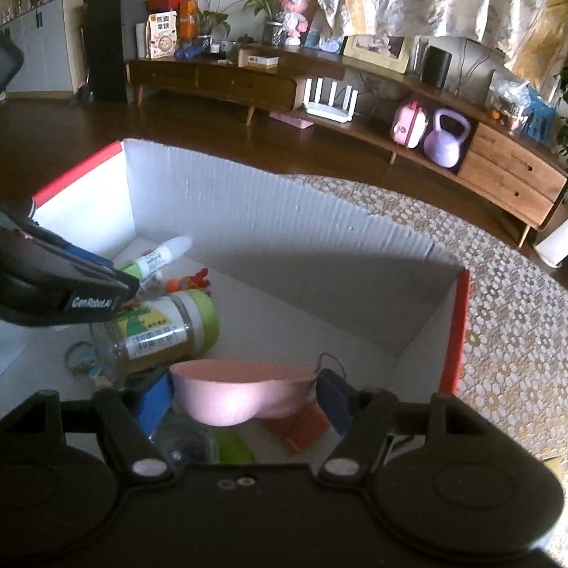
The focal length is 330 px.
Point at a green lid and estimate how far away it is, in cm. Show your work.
Location: (206, 308)
Edges: (196, 289), (214, 344)
Span in the image = sqrt((214 - 196)^2 + (344 - 289)^2) = 58 px
True span: about 3.9 cm
Distance from the camera = focal length * true span / span in the image = 330 * 3.9 / 58 = 22.2 cm
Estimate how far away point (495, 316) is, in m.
0.277
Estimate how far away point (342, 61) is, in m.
1.183
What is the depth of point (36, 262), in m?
0.091
